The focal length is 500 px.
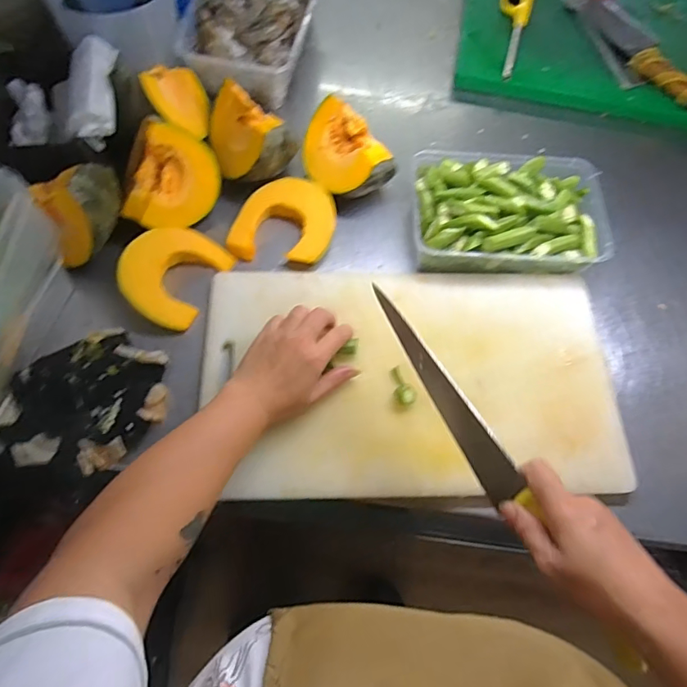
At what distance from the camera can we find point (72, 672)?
222 millimetres

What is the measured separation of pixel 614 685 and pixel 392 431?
279 mm

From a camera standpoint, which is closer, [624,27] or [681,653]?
[681,653]

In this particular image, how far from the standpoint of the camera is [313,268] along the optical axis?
0.605 metres

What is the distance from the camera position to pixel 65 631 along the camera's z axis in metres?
0.236

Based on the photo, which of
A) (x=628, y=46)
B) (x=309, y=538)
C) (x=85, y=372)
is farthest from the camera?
(x=309, y=538)

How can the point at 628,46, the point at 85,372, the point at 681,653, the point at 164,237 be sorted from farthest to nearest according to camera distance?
the point at 628,46 → the point at 164,237 → the point at 85,372 → the point at 681,653

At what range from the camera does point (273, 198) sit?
596 millimetres

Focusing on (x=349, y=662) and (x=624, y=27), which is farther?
(x=624, y=27)

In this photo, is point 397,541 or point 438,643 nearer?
point 438,643

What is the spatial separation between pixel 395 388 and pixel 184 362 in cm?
23.0

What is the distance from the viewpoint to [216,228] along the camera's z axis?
62.4 cm

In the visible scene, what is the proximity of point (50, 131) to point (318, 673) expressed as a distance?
0.654 meters

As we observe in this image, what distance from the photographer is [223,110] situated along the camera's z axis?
2.001ft

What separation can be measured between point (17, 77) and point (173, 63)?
7.59 inches

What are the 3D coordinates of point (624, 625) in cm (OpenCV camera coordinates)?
(18.1, 18.2, 32.7)

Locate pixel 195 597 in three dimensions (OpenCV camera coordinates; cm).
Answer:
(-31.4, 53.6, 106.8)

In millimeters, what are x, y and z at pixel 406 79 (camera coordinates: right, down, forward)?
(97, -408, 755)

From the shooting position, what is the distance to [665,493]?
523 mm

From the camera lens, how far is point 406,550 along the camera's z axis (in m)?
1.286

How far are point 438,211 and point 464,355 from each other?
167 millimetres

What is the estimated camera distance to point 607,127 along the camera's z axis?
759 mm

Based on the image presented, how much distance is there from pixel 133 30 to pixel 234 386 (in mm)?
473
